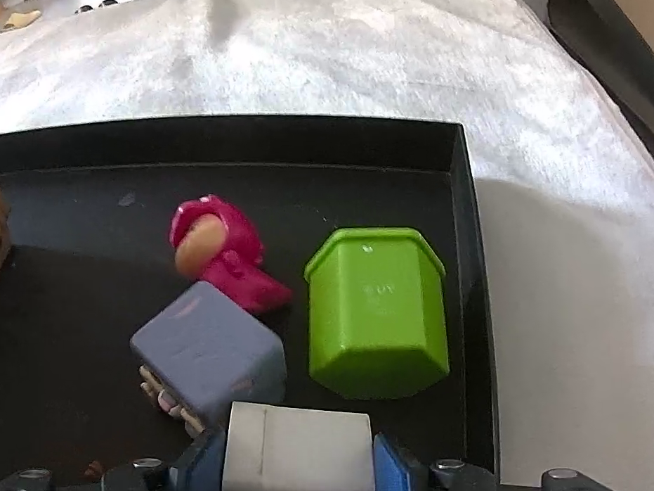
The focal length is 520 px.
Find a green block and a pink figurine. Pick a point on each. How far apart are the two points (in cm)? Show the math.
Green block: pixel (377, 318), depth ~ 17.3 cm
Pink figurine: pixel (217, 242), depth ~ 21.8 cm
Offset across the image ~ 6.9 cm
Depth offset = 21.8 - 17.3 = 4.5 cm
Distance = sqrt(offset across the image**2 + depth offset**2) = sqrt(6.9**2 + 4.5**2) = 8.2 cm
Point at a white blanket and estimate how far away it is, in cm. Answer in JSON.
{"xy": [631, 378], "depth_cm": 18.7}
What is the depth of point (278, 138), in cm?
28.1
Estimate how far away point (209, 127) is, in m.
0.280
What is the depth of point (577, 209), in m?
0.254
